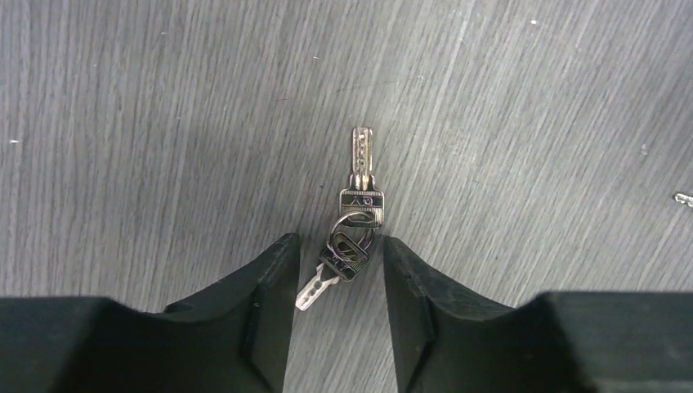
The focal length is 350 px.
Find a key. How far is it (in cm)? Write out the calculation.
Location: (362, 198)
Endpoints: (362, 127), (362, 227)
Apparent size = 227 - 127 = 100 px
True size ~ 4.1 cm
Distance = focal length * true size / apparent size = 350 * 4.1 / 100 = 14.3 cm
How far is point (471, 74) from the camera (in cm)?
13.6
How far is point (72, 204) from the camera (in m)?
0.145
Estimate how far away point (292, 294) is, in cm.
12.5
